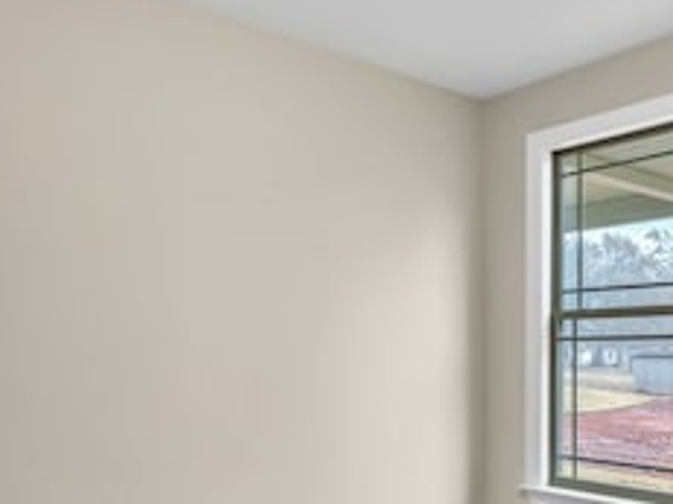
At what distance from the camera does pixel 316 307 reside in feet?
11.3

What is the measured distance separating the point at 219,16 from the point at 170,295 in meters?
1.17

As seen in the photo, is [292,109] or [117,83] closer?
[117,83]

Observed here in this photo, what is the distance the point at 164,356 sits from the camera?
2908 mm

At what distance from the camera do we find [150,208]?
9.66 ft

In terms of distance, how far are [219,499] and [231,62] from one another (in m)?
1.79

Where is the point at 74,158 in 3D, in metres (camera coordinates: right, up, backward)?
(-0.94, 0.31, -2.77)

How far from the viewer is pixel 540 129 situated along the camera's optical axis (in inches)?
159

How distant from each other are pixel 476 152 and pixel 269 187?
1.45 m

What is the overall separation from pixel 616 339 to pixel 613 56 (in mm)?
1300

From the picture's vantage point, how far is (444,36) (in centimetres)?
355

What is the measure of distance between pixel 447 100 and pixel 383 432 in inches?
69.9

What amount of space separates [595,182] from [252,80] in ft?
5.78

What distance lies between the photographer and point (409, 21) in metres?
3.41

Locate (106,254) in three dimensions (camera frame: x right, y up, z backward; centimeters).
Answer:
(-85, -3, -280)

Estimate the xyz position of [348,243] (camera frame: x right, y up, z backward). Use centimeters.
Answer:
(5, 2, -363)

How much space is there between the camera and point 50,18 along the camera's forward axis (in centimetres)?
279

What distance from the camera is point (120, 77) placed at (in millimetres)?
2934

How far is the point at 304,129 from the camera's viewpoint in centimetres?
353
